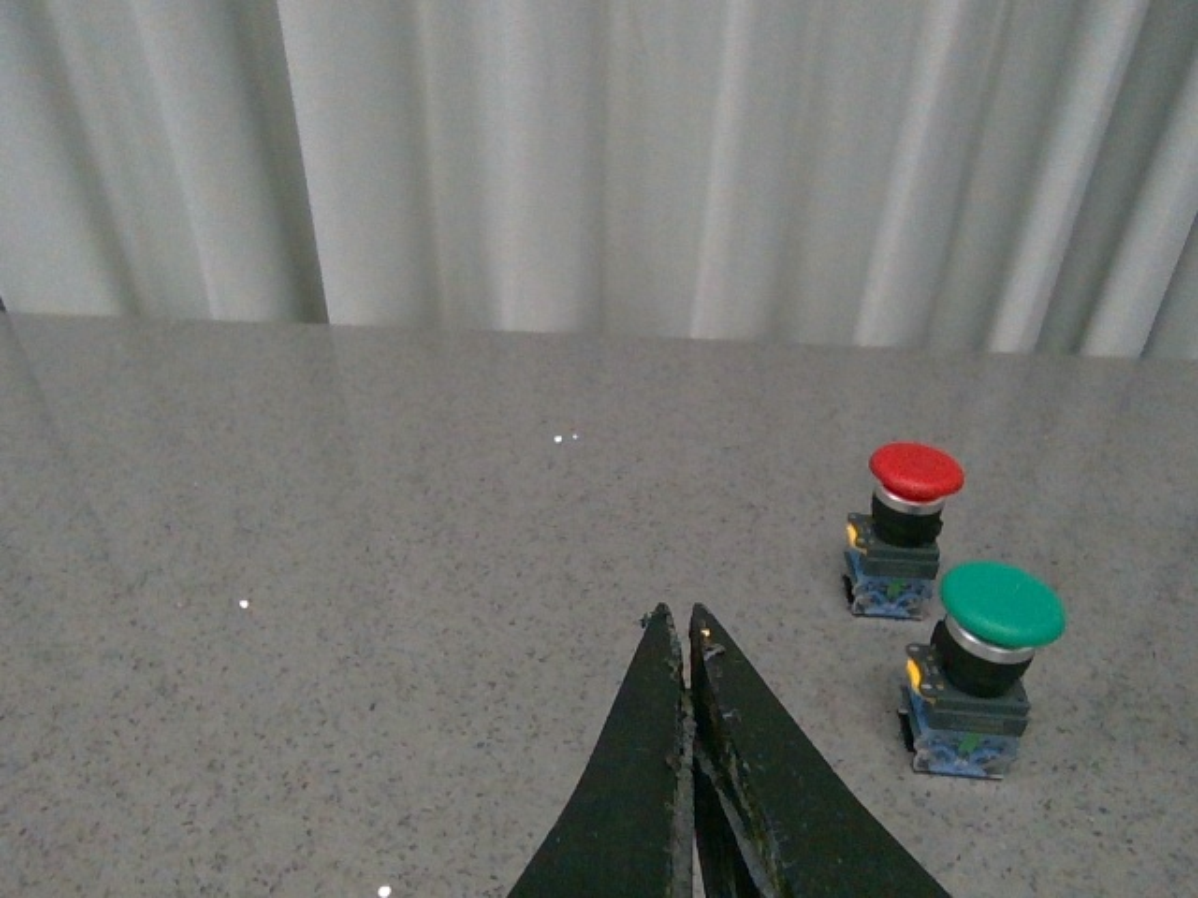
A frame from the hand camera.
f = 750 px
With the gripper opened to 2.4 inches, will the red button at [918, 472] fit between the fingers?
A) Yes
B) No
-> A)
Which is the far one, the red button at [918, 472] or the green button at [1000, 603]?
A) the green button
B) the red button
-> B)
